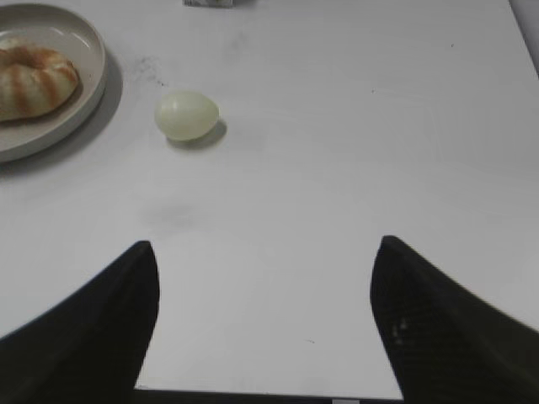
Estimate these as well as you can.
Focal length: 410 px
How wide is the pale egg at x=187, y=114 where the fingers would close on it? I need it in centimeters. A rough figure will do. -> 6 centimeters
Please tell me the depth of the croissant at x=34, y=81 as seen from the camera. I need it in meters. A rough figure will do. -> 0.39 meters
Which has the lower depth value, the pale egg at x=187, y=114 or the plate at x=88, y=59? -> The pale egg
